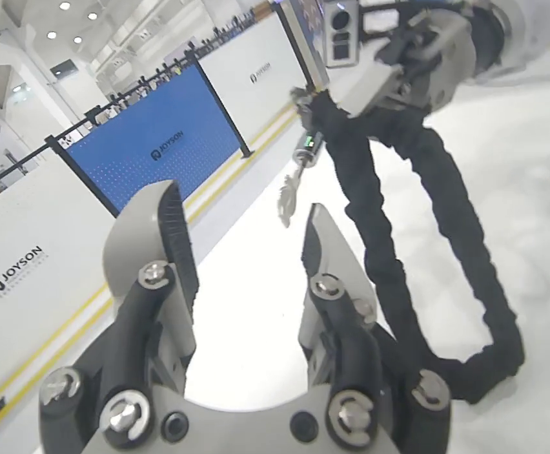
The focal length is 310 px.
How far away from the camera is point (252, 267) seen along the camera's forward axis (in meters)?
0.492

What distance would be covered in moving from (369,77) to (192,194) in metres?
2.848

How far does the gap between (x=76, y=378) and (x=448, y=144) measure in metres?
0.551

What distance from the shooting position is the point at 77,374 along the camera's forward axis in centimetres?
7.0

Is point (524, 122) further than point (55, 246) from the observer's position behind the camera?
No

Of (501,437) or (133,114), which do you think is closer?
(501,437)

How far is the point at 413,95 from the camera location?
22.8 centimetres

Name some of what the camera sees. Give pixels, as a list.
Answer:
- key (288, 196)

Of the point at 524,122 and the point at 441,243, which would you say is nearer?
the point at 441,243

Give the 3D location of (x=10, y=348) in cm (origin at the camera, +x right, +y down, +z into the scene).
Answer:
(-186.6, 87.4, 196.1)

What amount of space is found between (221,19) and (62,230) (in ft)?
13.551

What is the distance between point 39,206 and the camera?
1982 mm

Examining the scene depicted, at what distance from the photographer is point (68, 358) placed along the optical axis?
6.276ft

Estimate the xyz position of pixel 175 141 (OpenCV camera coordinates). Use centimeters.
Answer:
(-88.7, -76.7, 264.3)

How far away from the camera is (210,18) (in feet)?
14.534

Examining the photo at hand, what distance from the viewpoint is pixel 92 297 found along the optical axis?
2332mm

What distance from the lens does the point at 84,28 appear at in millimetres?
4793

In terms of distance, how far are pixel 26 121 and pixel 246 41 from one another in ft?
13.876
